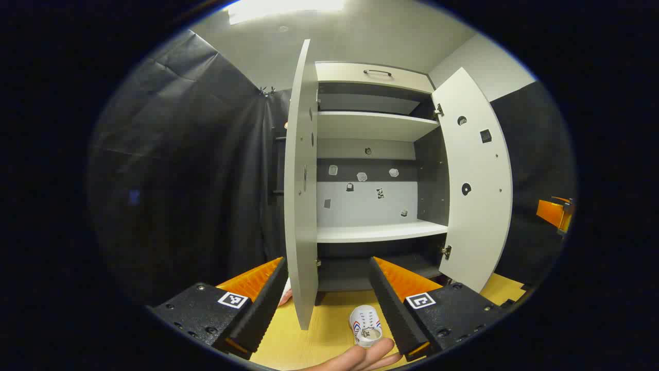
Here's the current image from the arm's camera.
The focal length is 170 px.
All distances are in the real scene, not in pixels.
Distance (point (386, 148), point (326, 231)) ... 51 centimetres
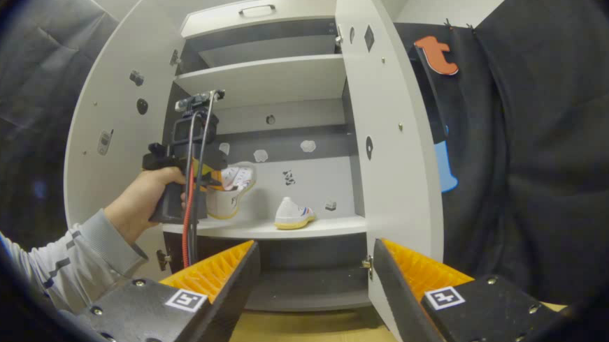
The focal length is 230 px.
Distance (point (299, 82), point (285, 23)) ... 22 centimetres
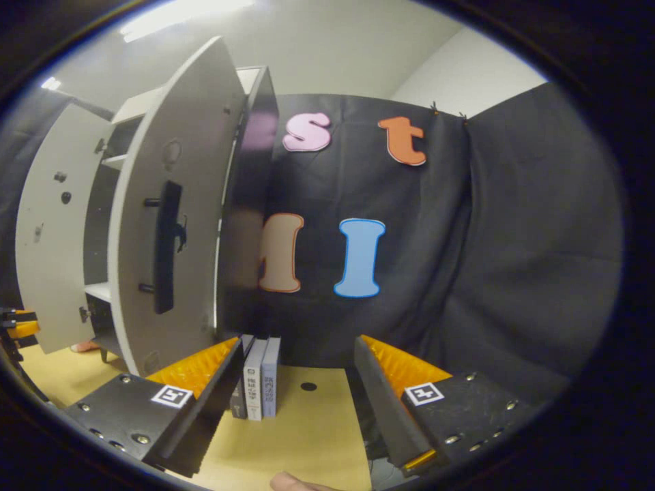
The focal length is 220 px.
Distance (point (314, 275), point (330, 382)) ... 47 centimetres
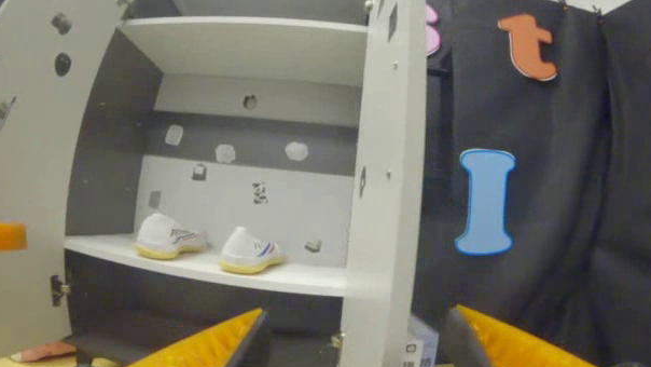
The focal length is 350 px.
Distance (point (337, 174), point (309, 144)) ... 10 centimetres
